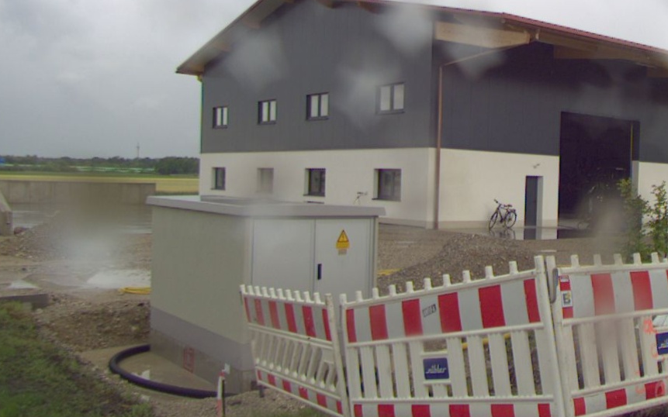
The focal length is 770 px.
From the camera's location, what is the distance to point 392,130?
103 feet

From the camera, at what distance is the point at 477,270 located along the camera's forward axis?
14.5 m

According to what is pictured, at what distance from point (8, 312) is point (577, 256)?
13.8 m

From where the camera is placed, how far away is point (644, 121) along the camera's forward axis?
36.3m

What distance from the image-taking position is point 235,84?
43679mm

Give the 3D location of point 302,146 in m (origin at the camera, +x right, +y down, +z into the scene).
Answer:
(-1.43, -2.90, 37.54)

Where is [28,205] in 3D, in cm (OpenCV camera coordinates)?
(-1601, -23, 4397)

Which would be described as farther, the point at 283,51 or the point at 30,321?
the point at 283,51

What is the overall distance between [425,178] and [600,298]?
24.9 metres

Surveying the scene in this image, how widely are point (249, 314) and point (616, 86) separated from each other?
103 feet

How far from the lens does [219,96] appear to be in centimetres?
4540

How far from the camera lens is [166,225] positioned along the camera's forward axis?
37.8 ft

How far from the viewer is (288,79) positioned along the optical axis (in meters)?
38.6

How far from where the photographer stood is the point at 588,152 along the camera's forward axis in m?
66.8

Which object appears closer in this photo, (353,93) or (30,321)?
(30,321)

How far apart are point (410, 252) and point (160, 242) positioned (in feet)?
32.5

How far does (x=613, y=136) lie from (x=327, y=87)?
42.2 meters

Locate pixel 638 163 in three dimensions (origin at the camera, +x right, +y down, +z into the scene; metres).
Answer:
(15.08, -2.17, 36.48)

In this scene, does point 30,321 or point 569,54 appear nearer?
point 30,321

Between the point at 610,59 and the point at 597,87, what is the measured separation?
1612 millimetres

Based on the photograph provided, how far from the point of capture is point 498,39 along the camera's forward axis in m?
26.2

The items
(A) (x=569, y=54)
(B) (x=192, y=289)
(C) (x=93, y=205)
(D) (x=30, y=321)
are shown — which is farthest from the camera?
(C) (x=93, y=205)

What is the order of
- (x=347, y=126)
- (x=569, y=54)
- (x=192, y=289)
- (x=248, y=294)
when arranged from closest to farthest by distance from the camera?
(x=248, y=294)
(x=192, y=289)
(x=569, y=54)
(x=347, y=126)
